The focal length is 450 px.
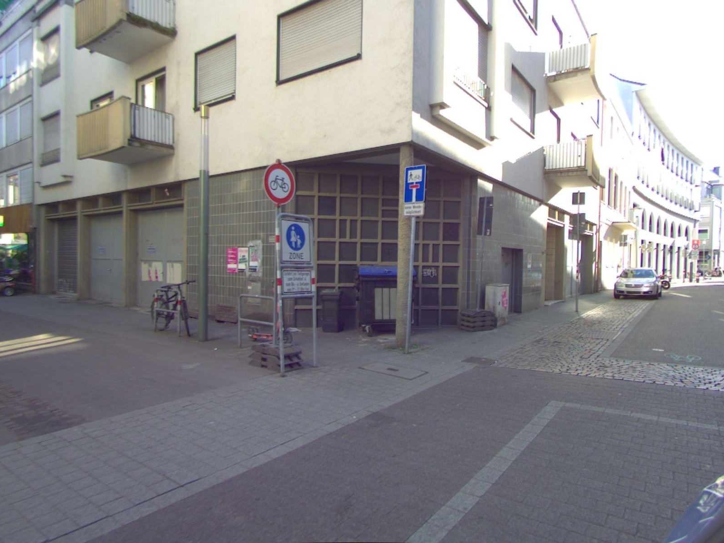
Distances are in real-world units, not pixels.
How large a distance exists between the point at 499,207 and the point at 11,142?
22.3 metres

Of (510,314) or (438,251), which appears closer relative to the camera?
(438,251)

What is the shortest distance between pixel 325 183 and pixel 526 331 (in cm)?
571

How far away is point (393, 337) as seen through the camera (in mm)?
9044

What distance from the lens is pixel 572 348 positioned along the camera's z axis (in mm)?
8345

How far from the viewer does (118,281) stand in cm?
1574

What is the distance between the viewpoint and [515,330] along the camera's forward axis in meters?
10.5

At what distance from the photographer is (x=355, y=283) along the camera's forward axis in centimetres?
1032

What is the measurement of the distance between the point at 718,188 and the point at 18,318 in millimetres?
96374

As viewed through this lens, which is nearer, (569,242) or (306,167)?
(306,167)

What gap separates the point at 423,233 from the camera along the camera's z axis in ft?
35.0

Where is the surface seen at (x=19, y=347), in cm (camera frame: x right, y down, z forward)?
(-610, 131, 795)

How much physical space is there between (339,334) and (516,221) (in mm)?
6685

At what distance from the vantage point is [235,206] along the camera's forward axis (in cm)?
1110

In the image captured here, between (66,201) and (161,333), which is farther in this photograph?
(66,201)

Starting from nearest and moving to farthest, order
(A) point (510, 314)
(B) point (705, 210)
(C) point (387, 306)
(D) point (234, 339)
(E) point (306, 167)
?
1. (D) point (234, 339)
2. (C) point (387, 306)
3. (E) point (306, 167)
4. (A) point (510, 314)
5. (B) point (705, 210)

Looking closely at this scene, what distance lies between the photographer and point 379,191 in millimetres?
10524

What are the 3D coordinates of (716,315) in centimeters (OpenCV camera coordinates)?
(1026, 122, 1310)

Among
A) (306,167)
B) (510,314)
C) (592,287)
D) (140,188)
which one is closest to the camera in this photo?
(306,167)

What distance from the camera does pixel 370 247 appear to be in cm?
1057

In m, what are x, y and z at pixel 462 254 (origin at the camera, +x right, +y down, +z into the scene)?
(2.43, -0.40, 10.83)

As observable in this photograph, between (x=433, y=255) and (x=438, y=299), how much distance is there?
1.03 m

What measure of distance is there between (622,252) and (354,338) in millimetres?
29319
